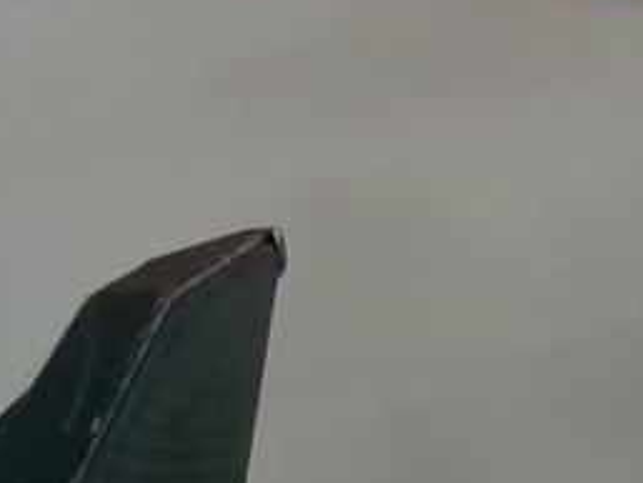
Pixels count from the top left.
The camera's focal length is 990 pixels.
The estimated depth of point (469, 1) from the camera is 17 centimeters.
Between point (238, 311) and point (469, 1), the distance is 10 centimeters.
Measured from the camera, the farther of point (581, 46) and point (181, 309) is point (581, 46).
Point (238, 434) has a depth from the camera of 9 centimeters.
